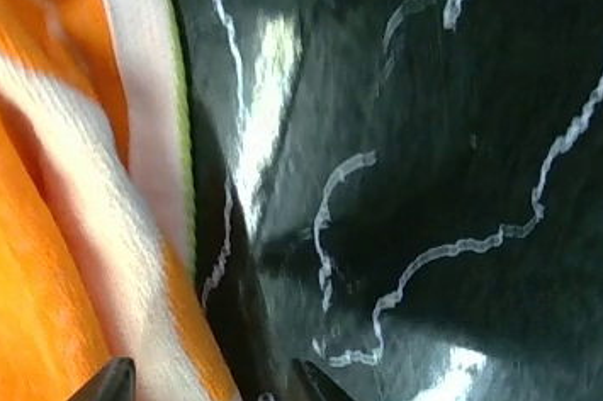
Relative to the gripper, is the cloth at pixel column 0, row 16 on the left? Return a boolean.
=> True
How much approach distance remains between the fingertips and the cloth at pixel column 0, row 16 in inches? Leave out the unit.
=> 2.2
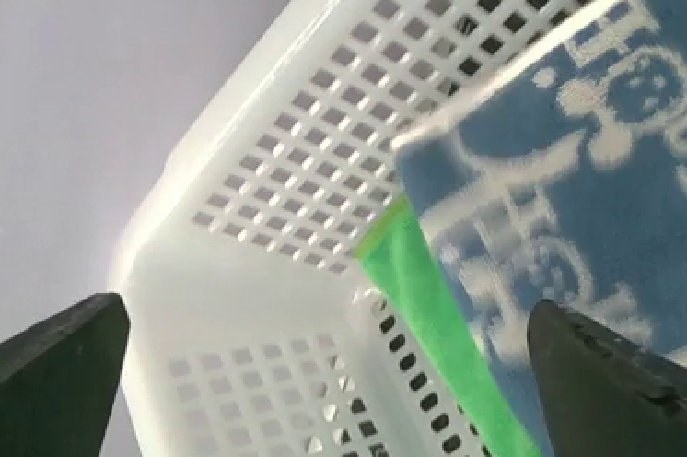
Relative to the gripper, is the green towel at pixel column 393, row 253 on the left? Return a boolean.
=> False
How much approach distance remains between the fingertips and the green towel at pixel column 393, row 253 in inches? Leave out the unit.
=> 3.6
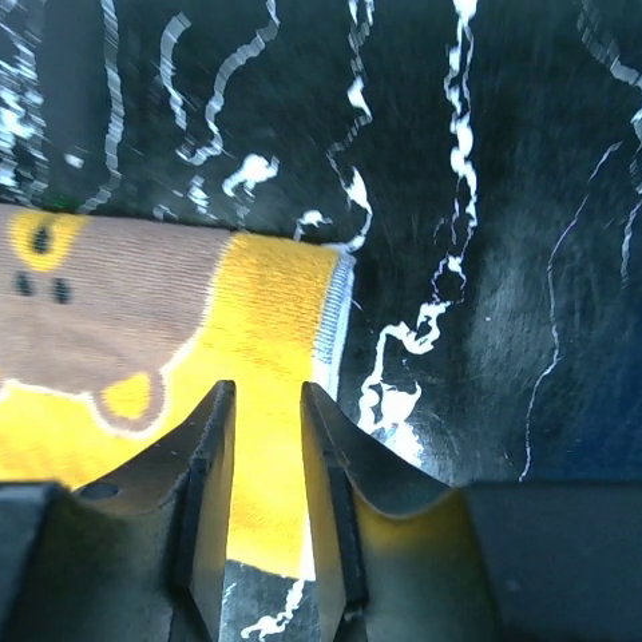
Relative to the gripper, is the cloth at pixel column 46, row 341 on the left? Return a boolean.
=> True
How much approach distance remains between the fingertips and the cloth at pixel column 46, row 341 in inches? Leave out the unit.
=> 2.3
